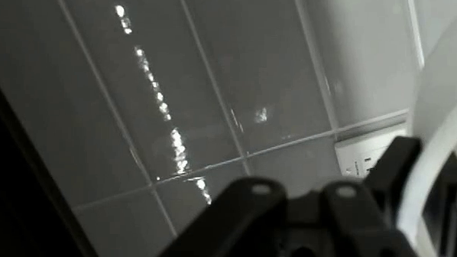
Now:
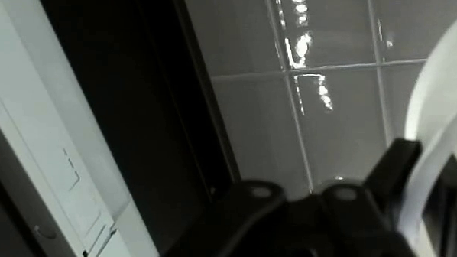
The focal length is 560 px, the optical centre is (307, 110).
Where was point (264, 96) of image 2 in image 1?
[134, 212]
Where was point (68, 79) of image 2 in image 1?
out of view
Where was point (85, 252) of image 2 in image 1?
out of view
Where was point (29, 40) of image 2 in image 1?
out of view
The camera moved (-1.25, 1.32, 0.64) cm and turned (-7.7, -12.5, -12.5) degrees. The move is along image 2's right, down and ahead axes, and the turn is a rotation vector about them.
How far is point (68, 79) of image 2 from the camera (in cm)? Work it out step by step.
Match in image 1: out of view, so can't triangulate
Depth by eye ~ 39.6 cm
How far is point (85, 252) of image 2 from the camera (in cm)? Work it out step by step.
Match in image 1: out of view, so can't triangulate
Depth by eye ~ 39.9 cm
